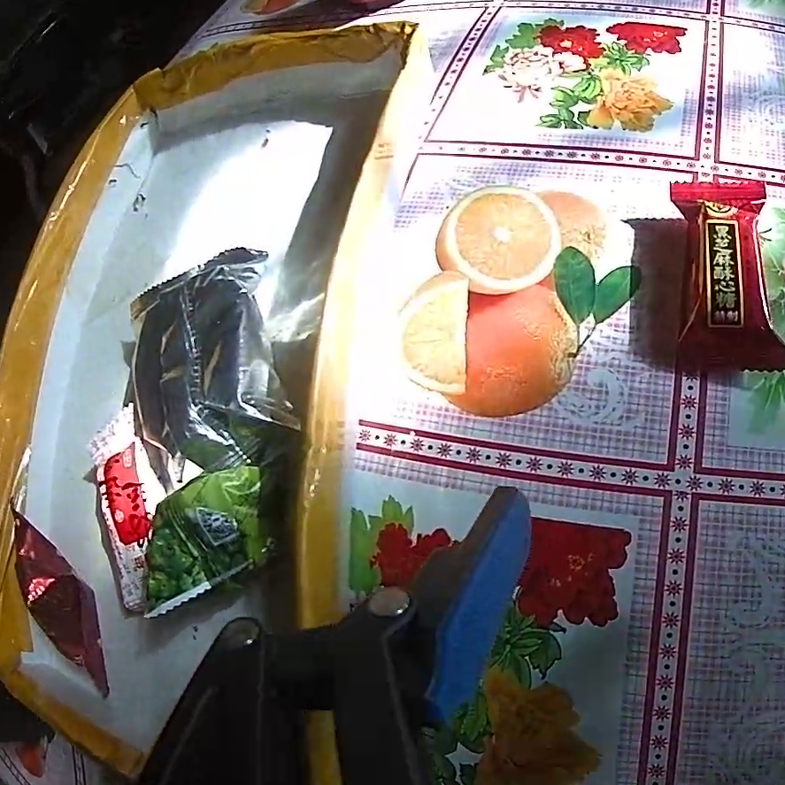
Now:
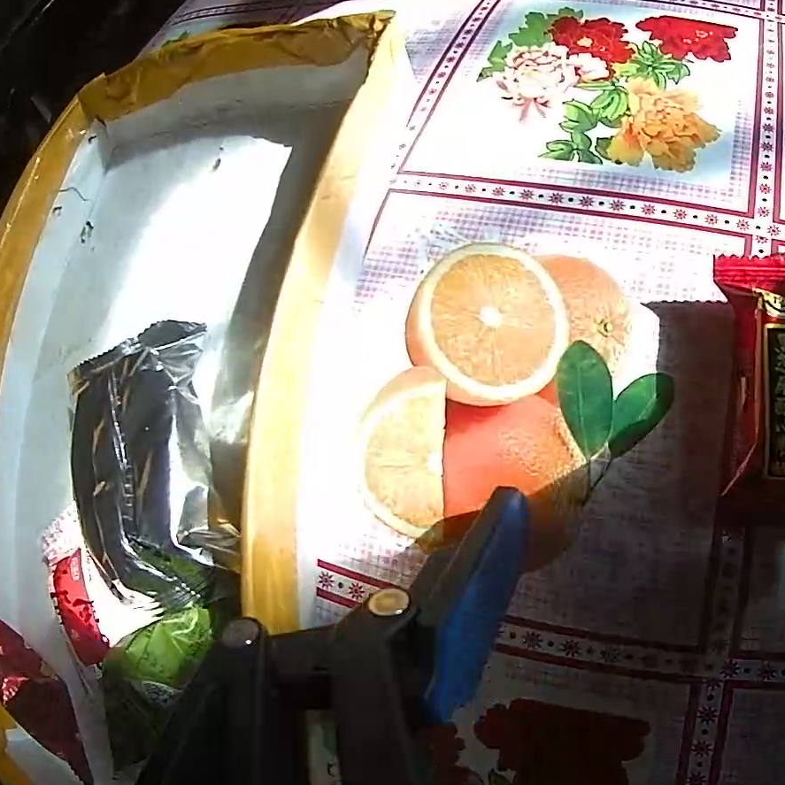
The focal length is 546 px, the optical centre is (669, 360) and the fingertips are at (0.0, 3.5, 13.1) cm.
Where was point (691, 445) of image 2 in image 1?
[656, 312]
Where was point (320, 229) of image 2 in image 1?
[375, 169]
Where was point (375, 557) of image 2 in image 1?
[408, 411]
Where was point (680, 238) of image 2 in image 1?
[643, 176]
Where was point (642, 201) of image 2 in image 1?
[614, 152]
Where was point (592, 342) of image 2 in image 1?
[579, 247]
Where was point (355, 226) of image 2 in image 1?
[395, 177]
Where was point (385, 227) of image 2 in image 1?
[416, 179]
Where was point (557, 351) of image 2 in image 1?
[553, 254]
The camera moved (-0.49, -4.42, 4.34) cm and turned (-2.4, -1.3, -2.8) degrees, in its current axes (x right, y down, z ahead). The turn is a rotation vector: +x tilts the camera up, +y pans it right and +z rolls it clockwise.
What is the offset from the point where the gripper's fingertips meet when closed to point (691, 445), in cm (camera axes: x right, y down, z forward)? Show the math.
In image 1: (656, 312)
Lens distortion: small
Corrected for the turn = (656, 312) rotated by (2.4, 1.3, 2.8) degrees = (671, 289)
Shift in y = 289 − 445 = -156 px
Pixels from centre = 289 − 360 = -71 px
Depth = (focal length × move down − pixels from centre × move ahead) ÷ shift = (546 × (-4.42) − (-71) × 4.34) ÷ (-156) = (-2413.32 − (-308.14)) ÷ (-156) = -2105.18 ÷ (-156) = 13.5 cm
Right of the camera = (x − centre x) × depth ÷ focal length = (691 − 669) × 13.5 ÷ 546 = 0.5 cm
Down from the camera = (y − centre y) × depth ÷ focal length = (445 − 360) × 13.5 ÷ 546 = 2.1 cm
From the fingertips = (right, down, depth) − fingertips = (0.5, 2.1, 13.5) − (0.0, 3.5, 13.1) = (0.5, -1.4, 0.4) cm
Would the fingertips close on that exact spot? maybe
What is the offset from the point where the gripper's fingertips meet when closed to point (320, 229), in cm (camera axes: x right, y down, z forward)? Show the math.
In image 1: (375, 169)
Lens distortion: too large to triangulate
Depth by eye ≈ 11.3 cm
Right of the camera ≈ -8.7 cm
Down from the camera ≈ -3.3 cm
From the fingertips = (right, down, depth) − fingertips = (-8.7, -3.3, 11.3) − (0.0, 3.5, 13.1) = (-8.7, -6.8, -1.8) cm
Would the fingertips close on that exact spot? no
